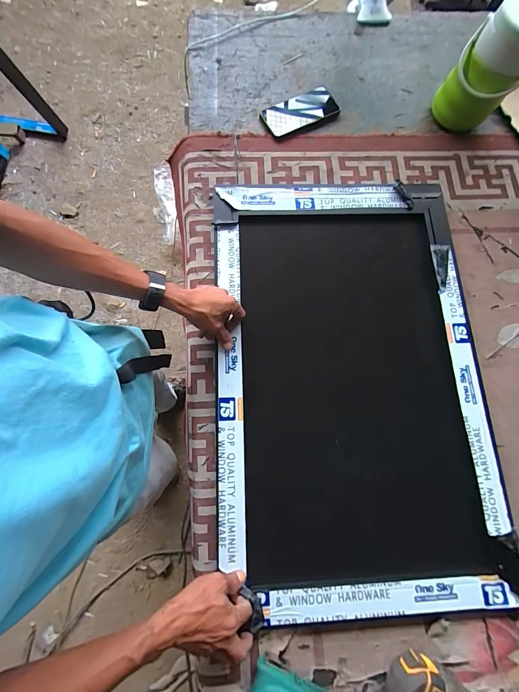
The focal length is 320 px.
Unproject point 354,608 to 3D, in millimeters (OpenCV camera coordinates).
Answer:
(134, 358, 533)

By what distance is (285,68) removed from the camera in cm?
64.4

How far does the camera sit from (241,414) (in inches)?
21.58

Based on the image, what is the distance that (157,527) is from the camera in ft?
4.057

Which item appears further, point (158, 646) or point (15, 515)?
point (158, 646)

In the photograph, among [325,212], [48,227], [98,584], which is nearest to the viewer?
[48,227]

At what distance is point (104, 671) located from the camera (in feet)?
1.218

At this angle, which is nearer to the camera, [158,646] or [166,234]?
[158,646]

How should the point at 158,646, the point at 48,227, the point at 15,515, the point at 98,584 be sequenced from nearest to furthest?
the point at 15,515, the point at 48,227, the point at 158,646, the point at 98,584

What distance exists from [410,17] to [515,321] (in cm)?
76.2

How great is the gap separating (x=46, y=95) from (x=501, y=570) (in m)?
2.221

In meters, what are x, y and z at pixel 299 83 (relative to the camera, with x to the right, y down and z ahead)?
(0.088, -0.593, 0.638)

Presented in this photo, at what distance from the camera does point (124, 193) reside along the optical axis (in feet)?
4.416

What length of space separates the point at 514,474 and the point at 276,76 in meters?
0.900

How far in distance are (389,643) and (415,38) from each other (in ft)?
3.851

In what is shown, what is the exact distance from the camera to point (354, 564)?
1.797 feet

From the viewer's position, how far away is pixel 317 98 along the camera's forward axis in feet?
2.081

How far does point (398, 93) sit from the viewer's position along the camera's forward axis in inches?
26.27

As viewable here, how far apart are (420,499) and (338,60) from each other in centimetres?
91.6

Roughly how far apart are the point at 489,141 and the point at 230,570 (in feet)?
3.120

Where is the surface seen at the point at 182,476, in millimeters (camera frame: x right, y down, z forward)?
(-280, 436, 1243)

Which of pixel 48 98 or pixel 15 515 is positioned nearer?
pixel 15 515

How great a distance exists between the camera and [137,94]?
1392mm
